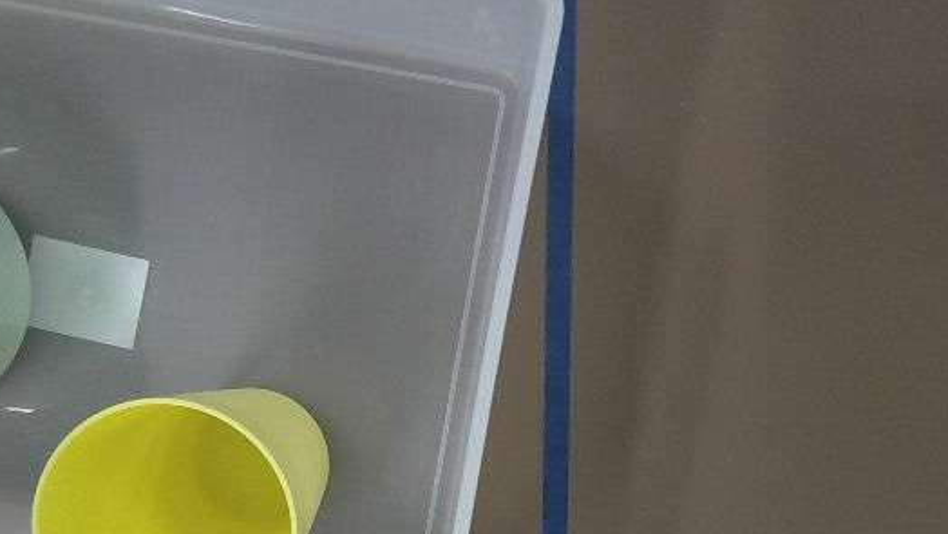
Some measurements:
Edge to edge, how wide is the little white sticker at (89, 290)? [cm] The little white sticker at (89, 290) measures 4.2 centimetres across.
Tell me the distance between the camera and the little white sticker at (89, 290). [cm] Measured from the camera, the little white sticker at (89, 290) is 32.0 centimetres away.
